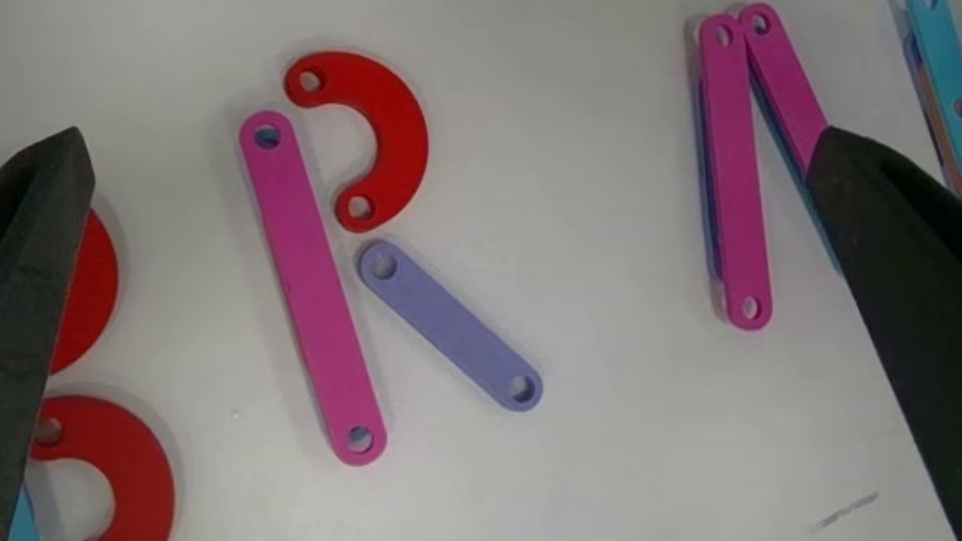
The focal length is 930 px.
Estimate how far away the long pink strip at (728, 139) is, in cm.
38.1
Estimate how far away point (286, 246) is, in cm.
33.2
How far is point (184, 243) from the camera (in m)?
0.332
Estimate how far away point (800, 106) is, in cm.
38.9
